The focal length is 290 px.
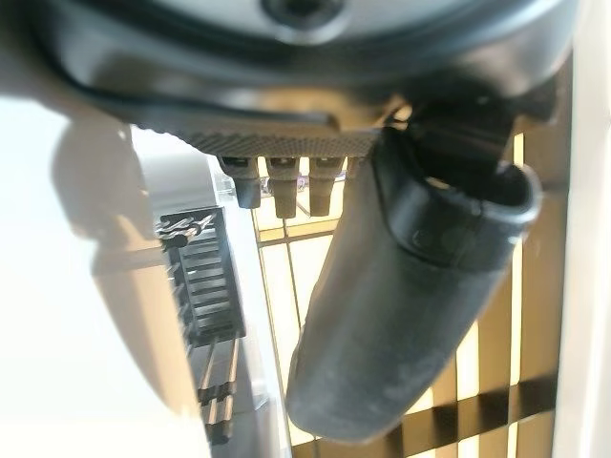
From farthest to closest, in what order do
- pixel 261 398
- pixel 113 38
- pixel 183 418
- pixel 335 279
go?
pixel 261 398 > pixel 183 418 > pixel 335 279 > pixel 113 38

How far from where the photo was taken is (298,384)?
3.25 inches

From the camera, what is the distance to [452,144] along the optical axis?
5.2 centimetres

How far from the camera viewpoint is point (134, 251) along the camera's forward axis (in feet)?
0.253

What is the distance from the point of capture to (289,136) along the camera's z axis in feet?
0.227

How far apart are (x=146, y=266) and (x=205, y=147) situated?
0.038m

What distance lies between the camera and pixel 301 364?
0.079m

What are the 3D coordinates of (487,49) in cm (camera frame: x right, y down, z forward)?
(2.6, -2.9, 4.4)

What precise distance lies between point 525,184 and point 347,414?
0.220 feet

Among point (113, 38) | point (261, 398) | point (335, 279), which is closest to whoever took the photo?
point (113, 38)

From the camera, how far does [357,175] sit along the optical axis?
0.059 meters

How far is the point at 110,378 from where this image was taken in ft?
0.215

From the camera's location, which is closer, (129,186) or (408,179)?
(408,179)

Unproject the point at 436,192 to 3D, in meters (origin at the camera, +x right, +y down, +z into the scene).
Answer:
(0.019, -0.008, 0.046)

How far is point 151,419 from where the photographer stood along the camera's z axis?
0.080 metres

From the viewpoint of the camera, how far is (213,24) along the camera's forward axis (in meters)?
0.042

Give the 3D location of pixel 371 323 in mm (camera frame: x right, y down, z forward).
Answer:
(11, 17, 60)

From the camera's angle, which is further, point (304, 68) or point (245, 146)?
point (245, 146)

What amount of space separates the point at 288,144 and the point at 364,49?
1.29 inches

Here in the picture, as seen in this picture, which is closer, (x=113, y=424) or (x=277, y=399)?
(x=113, y=424)

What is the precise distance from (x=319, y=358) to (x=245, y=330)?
18.23 inches

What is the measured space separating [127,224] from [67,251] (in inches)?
0.77
